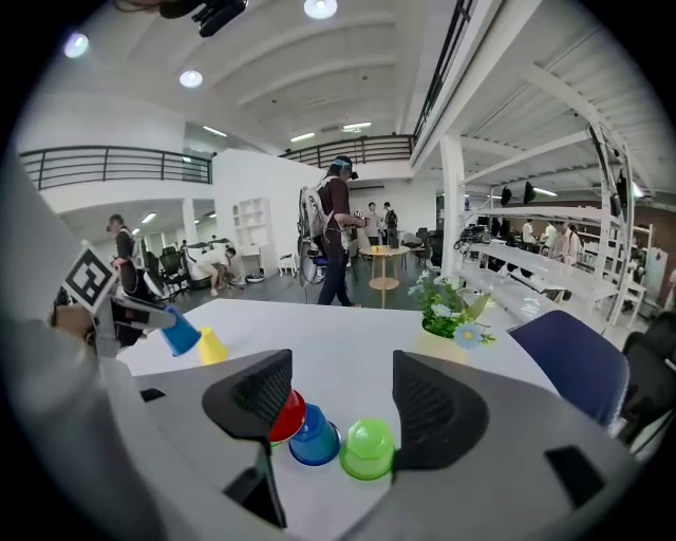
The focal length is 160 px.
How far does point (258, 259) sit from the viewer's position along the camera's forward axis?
3940mm

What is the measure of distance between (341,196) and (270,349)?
1.20m

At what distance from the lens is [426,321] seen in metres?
0.30

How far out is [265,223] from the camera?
11.375 feet

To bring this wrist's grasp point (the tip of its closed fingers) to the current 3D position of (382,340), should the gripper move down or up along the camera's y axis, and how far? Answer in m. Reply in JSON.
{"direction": "down", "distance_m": 0.118}

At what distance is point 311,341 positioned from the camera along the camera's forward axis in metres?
0.39

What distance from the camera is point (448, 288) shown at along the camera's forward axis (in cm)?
27.3

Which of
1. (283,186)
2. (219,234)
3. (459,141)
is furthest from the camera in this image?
(219,234)

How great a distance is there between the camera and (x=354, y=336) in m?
0.40

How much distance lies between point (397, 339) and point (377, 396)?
0.17 metres

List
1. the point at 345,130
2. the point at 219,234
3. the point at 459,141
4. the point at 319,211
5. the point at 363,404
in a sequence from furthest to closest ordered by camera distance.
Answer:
the point at 345,130, the point at 219,234, the point at 459,141, the point at 319,211, the point at 363,404

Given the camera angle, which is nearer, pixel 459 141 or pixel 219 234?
pixel 459 141

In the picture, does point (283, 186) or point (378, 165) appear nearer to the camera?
point (283, 186)

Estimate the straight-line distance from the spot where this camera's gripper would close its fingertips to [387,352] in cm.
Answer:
28.4

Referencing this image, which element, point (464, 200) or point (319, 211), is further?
point (464, 200)

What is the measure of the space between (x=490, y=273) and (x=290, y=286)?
3355mm

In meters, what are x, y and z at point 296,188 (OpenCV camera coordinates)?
(-1.055, -1.859, 3.262)

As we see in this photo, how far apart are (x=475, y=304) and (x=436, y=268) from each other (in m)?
3.62

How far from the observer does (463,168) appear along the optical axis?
1.81 m

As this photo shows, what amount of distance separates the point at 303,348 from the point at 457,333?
1.084 ft

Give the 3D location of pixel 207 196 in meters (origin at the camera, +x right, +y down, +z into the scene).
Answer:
(-3.893, -2.169, 3.503)

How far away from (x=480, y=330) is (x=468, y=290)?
3109mm

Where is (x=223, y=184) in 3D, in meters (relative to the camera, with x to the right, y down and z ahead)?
(-3.252, -2.367, 3.408)

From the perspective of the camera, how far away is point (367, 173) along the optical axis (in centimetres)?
425.6

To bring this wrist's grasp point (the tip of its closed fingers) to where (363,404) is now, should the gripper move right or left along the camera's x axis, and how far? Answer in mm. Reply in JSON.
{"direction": "right", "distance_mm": 41}

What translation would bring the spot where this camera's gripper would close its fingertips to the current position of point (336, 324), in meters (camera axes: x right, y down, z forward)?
(-0.014, 0.104, 0.350)

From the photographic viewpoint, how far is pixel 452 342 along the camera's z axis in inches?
9.37
